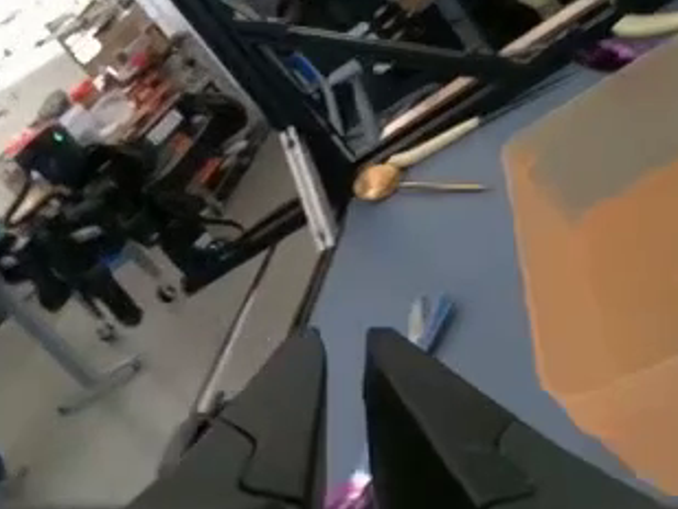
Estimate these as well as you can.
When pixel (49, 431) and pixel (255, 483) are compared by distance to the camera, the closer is pixel (255, 483).
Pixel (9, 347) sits 3.47 meters from the camera.
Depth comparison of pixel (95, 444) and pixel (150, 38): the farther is pixel (150, 38).
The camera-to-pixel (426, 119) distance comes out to 0.80 meters.
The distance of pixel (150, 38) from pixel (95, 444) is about 2.54 meters.
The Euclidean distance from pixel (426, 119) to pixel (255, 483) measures 0.77 meters.
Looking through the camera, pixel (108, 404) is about 3.51 meters away.
